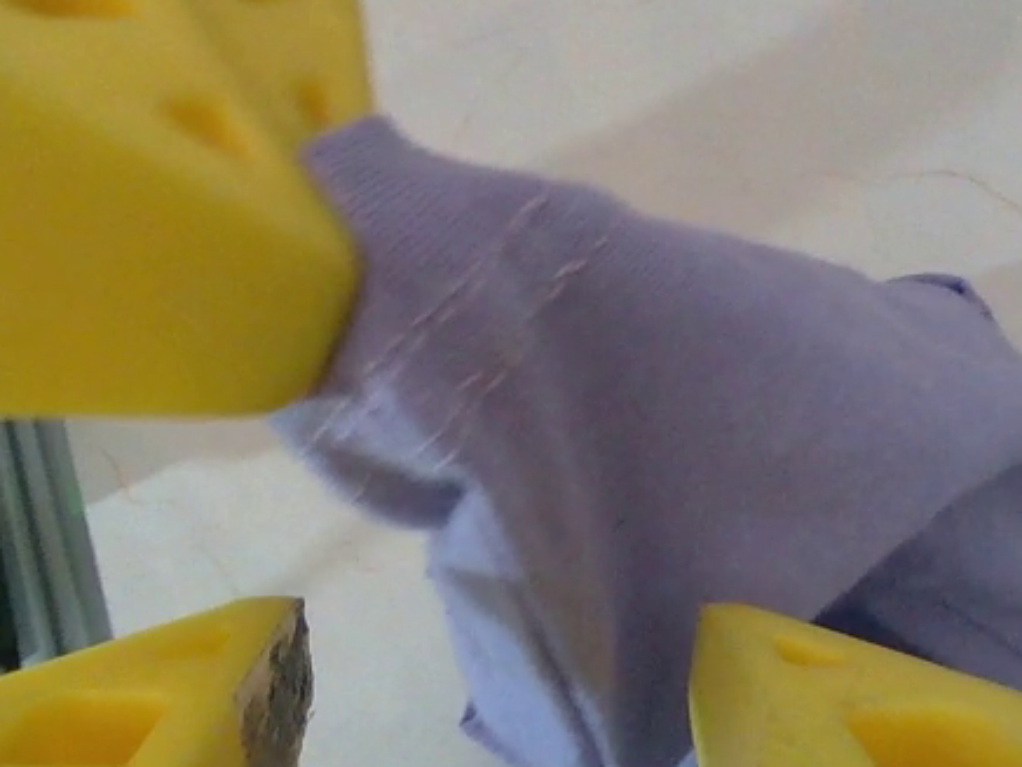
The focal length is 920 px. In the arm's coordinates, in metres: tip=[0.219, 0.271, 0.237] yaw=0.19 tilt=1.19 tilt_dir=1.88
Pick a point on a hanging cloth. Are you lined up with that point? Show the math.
Hanging cloth: at (730, 360)
Where the gripper would land if it went straight down: (500, 643)
Offset right in the picture ≈ 0.027 m
Offset up in the picture ≈ 0.021 m
Picture right, in the arm's axes = (cos(yaw), sin(yaw)) = (cos(0.19), sin(0.19)) = (0.982, 0.189)
Picture up, in the arm's axes = (-sin(yaw), cos(yaw)) = (-0.189, 0.982)
Move = offset right × picture right + offset up × picture up = 0.027 × (0.982, 0.189) + 0.021 × (-0.189, 0.982) = (0.023, 0.026) m
Goal = tip + move = (0.219, 0.271) + (0.023, 0.026) = (0.242, 0.297) m
Length of the move = √(0.023² + 0.026²) = 0.035 m
Lined up (within 0.02 m)? 0.035 ≥ 0.02, so no
